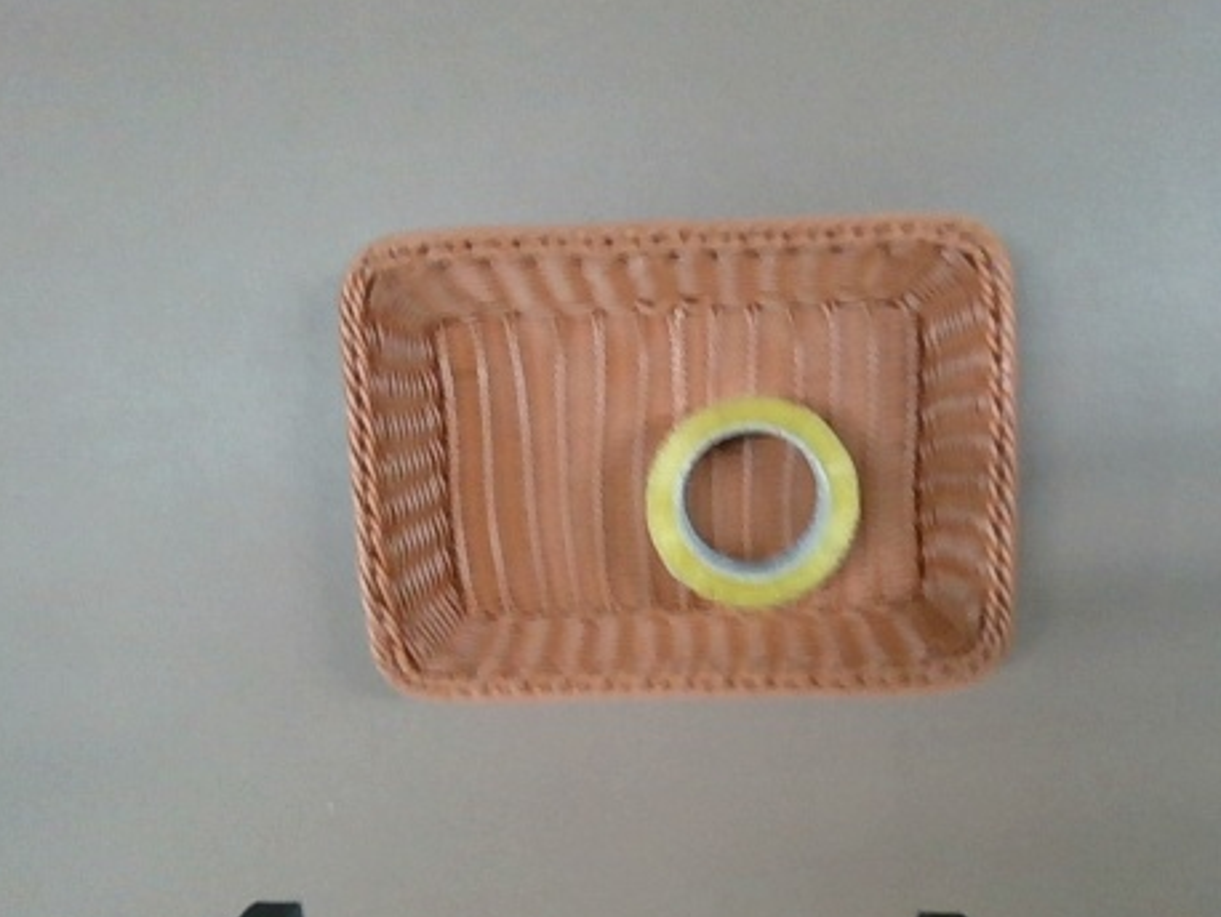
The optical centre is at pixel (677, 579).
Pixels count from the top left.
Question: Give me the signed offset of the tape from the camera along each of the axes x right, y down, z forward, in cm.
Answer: [3.6, 0.2, 58.2]

